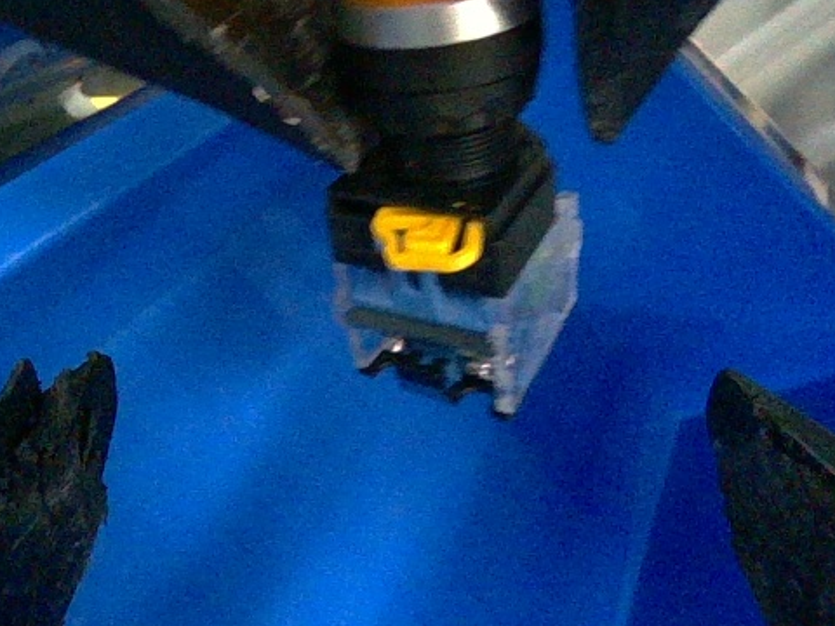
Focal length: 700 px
**how far till the fingertips are even with the yellow button at (x=442, y=152)
(in cm)**
1.0 centimetres or so.

**how far should the hand go to the side and up or down to be in front of the yellow button at (x=442, y=152)
(in cm)**
Roughly 0.4 centimetres to the right and 3.2 centimetres up.

